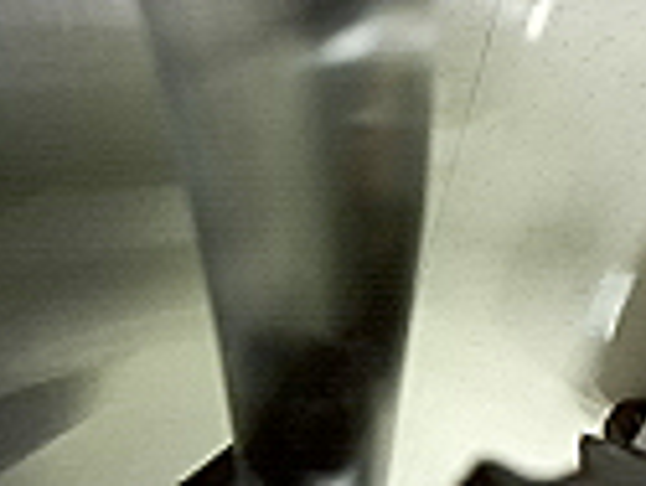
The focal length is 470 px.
**Question:** Are the camera and the spot at pixel (28, 59) separated by more than 400 millimetres?
**Answer:** No.

**Question:** What distance is the spot at pixel (622, 297) from the camera at?
**Answer:** It's roughly 765 millimetres from the lens.

**Question:** What's the camera's distance to the spot at pixel (643, 359)?
**Answer:** Roughly 798 millimetres from the viewpoint.

